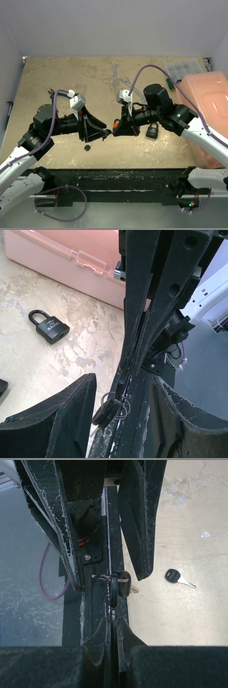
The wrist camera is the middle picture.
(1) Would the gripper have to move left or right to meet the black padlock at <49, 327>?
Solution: left
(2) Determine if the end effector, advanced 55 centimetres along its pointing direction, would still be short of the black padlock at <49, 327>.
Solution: no
